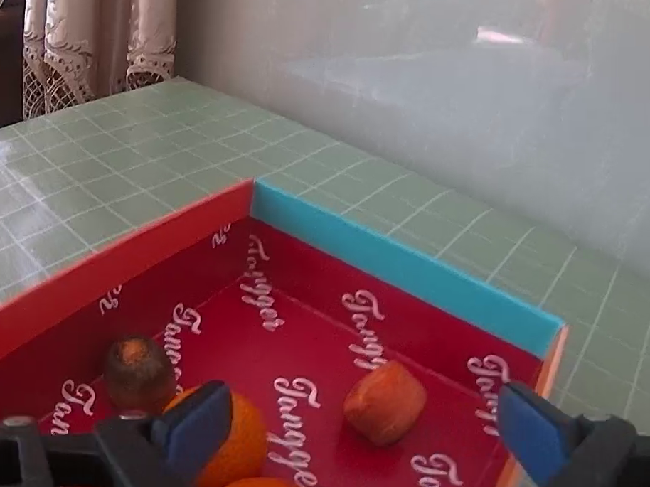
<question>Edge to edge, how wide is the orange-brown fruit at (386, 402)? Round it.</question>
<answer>~3 cm.</answer>
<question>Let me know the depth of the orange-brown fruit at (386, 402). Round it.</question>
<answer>~21 cm.</answer>
